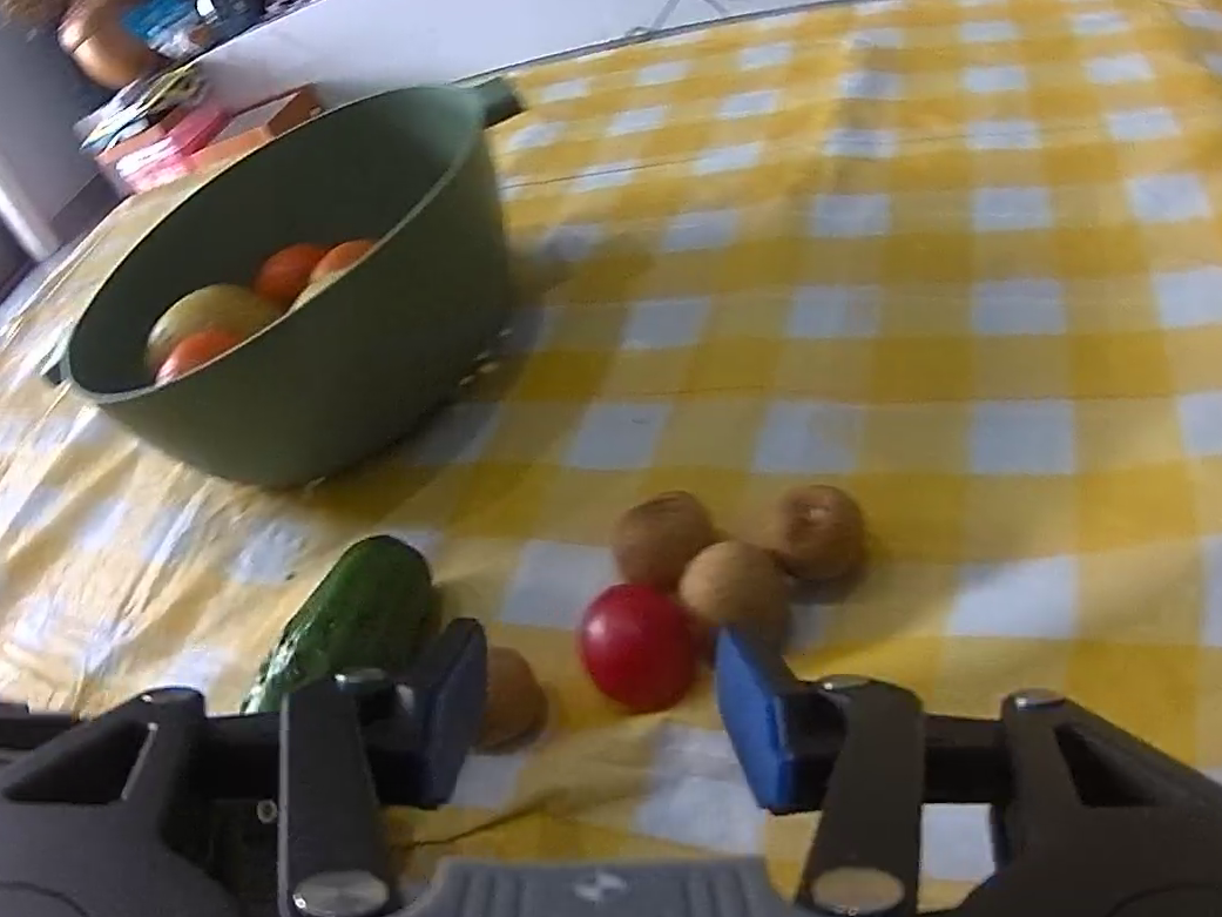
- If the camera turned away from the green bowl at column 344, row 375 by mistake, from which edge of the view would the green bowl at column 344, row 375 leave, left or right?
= left
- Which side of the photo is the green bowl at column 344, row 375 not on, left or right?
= right
